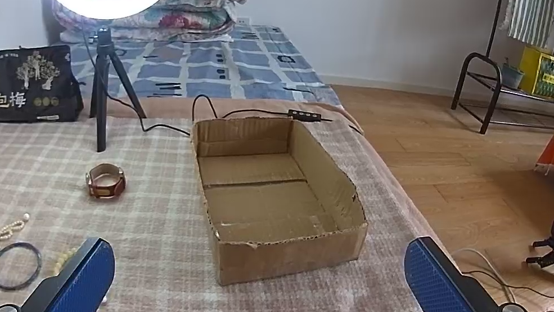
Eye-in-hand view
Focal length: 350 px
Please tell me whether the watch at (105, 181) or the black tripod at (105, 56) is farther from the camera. black tripod
